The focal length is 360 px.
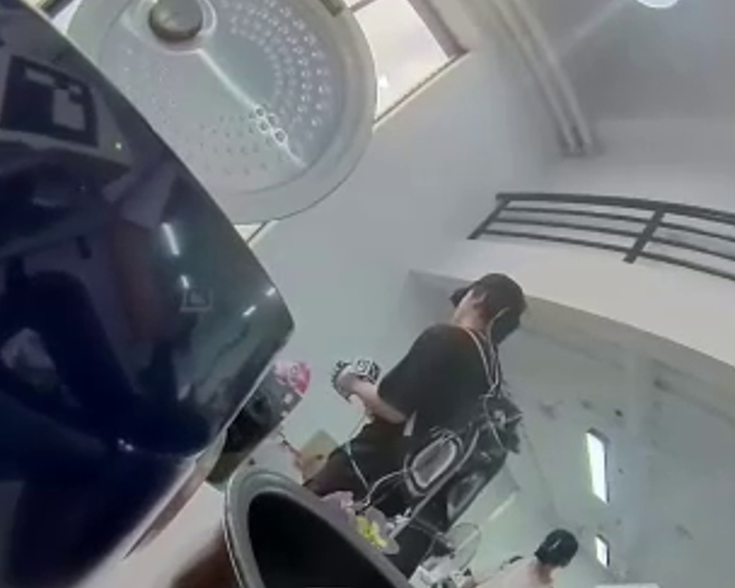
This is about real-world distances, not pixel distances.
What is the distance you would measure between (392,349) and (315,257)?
3.894 ft

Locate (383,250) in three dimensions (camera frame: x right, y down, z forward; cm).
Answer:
(14.2, -38.9, 341.6)

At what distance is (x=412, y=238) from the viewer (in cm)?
354.5

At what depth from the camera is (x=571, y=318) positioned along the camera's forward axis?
227.4 cm

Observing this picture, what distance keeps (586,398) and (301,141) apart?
349.6 centimetres

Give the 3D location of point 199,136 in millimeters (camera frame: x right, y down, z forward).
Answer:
(-130, -138, 289)

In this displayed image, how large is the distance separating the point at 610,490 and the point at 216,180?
164.96 inches

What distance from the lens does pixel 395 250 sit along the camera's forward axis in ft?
11.411

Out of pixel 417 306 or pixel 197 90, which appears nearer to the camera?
pixel 197 90

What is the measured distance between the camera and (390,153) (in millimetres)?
3361

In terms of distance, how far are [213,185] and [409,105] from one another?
11.633ft

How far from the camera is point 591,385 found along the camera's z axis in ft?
9.535

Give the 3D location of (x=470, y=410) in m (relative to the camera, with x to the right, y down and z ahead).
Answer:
(0.326, 0.340, 1.098)

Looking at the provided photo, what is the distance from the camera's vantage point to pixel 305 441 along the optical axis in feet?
10.748

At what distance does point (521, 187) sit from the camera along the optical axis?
4.091 meters

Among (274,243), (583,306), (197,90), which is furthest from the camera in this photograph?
(274,243)

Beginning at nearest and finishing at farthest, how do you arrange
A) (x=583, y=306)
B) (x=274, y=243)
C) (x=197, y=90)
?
(x=197, y=90) → (x=583, y=306) → (x=274, y=243)

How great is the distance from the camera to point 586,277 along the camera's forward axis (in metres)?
2.311

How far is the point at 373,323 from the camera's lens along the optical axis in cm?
346.7

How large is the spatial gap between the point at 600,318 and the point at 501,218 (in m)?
1.857

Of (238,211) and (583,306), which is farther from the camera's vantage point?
(583,306)

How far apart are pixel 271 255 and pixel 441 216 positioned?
1664 millimetres

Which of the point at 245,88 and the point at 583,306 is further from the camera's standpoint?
the point at 583,306
